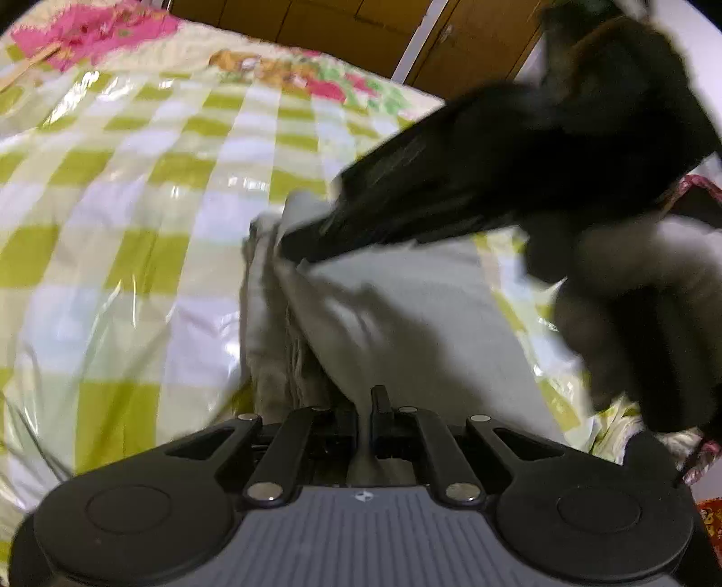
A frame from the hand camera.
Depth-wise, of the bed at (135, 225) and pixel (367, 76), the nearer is the bed at (135, 225).
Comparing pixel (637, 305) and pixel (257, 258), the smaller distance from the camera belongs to pixel (637, 305).
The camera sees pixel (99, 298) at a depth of 15.2 centimeters.
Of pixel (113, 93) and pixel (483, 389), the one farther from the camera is pixel (113, 93).
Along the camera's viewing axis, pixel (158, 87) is 34.4 centimeters out.
